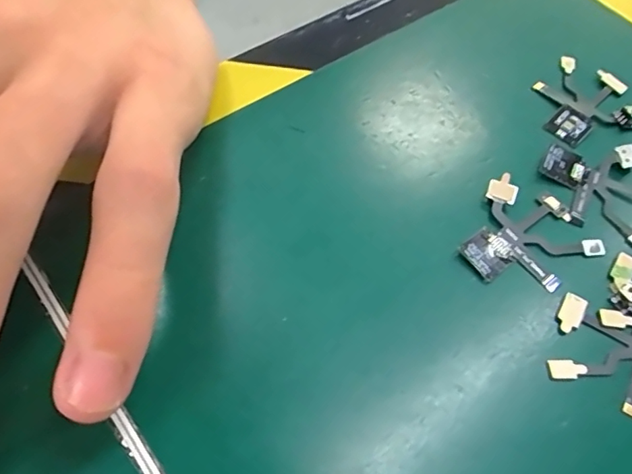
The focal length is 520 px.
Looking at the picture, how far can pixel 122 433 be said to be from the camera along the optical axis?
10.9 cm

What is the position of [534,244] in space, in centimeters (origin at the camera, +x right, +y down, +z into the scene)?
(5.8, 0.2, 13.8)

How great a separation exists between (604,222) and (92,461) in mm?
140

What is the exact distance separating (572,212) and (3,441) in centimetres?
14.9

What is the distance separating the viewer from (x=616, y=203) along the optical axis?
0.481 feet

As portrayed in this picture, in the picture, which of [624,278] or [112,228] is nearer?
[112,228]

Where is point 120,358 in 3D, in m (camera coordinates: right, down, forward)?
(-0.034, 0.021, 0.091)

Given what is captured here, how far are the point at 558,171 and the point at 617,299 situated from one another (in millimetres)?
41

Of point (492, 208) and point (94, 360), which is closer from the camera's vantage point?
point (94, 360)

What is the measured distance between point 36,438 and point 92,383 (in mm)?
31

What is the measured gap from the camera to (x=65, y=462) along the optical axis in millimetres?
106

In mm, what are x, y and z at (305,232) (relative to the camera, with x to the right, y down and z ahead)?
(-9, -4, 479)

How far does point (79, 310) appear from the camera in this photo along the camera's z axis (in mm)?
94

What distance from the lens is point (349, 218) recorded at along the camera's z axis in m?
0.438

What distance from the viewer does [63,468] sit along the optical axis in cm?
10.5

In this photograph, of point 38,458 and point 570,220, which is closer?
point 38,458

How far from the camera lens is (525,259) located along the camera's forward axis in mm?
136

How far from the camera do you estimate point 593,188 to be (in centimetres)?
14.8

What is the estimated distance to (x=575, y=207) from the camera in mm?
146
